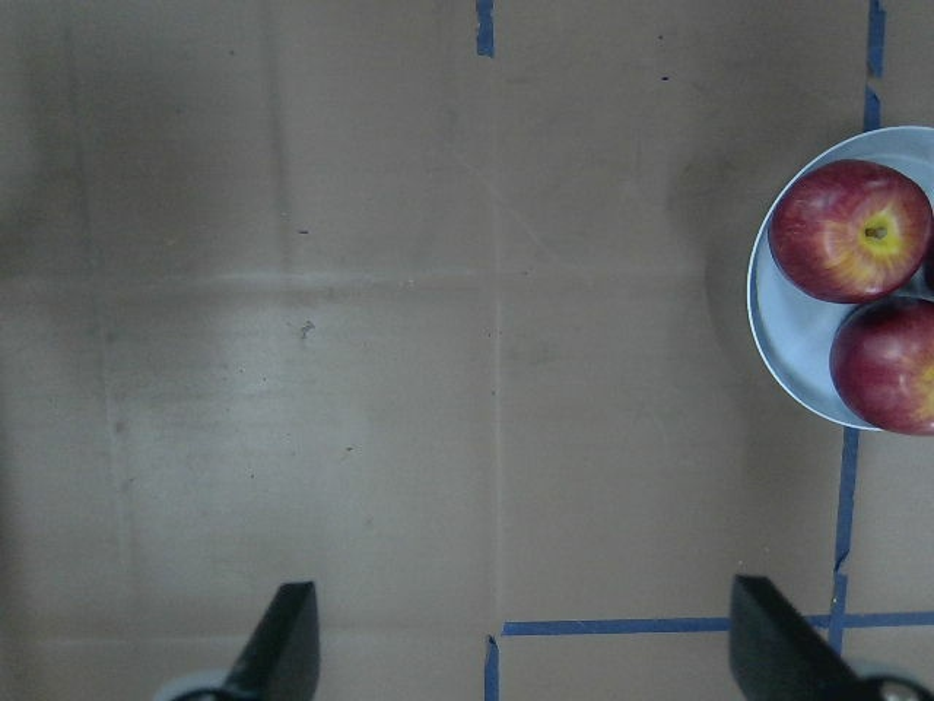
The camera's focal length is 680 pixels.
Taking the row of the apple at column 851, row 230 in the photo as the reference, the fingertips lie below it.
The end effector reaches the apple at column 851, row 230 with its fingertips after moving 0.19 metres to the right, 0.10 metres up and 0.21 metres forward.
